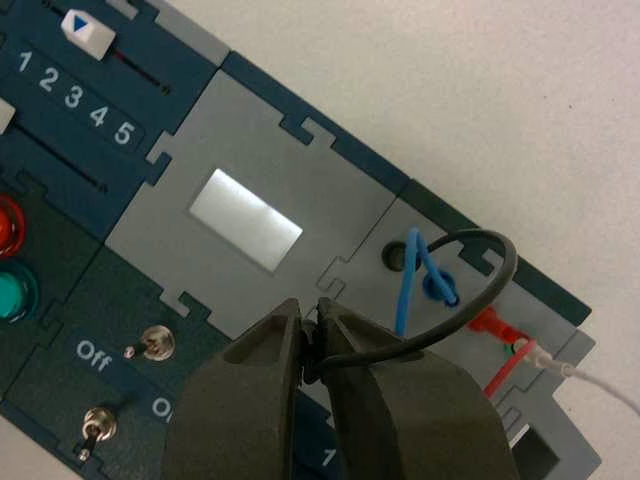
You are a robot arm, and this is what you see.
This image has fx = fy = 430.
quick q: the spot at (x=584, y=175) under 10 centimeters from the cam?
Nope.
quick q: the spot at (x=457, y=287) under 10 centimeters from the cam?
Nope.
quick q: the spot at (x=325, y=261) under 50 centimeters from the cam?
Yep.
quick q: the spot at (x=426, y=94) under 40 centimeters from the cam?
Yep.
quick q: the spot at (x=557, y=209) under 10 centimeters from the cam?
Nope.
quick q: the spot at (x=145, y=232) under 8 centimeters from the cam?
Nope.
